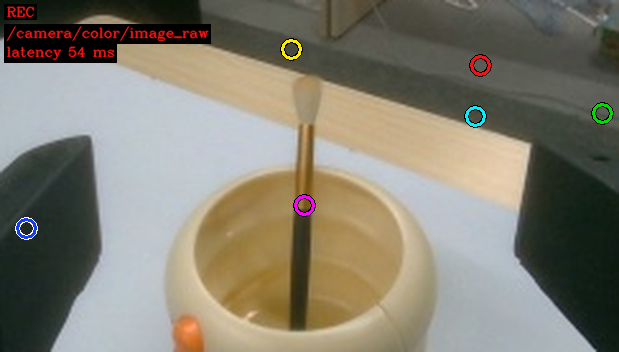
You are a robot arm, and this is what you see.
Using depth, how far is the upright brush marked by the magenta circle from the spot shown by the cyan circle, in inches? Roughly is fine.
58
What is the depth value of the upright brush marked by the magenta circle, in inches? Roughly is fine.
9
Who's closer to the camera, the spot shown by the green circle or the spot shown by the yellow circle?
spot shown by the green circle
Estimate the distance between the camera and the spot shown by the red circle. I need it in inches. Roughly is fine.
71
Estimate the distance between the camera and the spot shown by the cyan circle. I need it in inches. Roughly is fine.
64
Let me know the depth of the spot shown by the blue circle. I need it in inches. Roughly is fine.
3
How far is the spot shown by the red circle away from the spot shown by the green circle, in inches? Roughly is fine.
15
